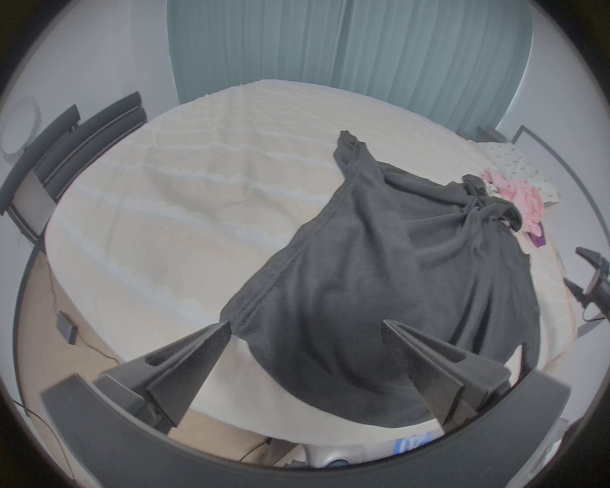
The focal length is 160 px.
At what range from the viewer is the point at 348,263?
0.135 metres

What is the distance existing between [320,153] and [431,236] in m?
0.199

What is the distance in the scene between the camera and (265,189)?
0.600 ft

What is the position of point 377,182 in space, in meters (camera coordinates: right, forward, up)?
(0.095, 0.195, 0.079)

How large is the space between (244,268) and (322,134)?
0.300 meters

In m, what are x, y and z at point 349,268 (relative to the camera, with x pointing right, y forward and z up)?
(0.038, 0.133, -0.021)

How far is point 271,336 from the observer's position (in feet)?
0.332

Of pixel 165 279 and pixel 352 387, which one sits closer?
pixel 352 387

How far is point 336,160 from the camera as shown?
0.231 m

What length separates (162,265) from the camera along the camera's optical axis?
0.391 ft

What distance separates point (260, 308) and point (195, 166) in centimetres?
22.1

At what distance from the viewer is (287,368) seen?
3.57 inches

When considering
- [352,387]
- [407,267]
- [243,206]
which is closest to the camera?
[352,387]

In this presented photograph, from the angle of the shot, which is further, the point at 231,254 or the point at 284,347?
the point at 231,254

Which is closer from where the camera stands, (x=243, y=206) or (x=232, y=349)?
(x=232, y=349)

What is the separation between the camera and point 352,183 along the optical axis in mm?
193

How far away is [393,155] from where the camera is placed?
288 millimetres

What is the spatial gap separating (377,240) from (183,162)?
29.0cm

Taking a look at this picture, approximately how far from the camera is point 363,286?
12.5 cm

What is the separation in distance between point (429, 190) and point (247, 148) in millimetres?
295

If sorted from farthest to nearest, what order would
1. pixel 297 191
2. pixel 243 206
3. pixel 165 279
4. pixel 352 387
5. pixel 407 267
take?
pixel 297 191
pixel 243 206
pixel 407 267
pixel 165 279
pixel 352 387

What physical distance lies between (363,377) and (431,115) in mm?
1856

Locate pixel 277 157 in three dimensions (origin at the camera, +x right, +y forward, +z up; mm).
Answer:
(-38, 224, 127)
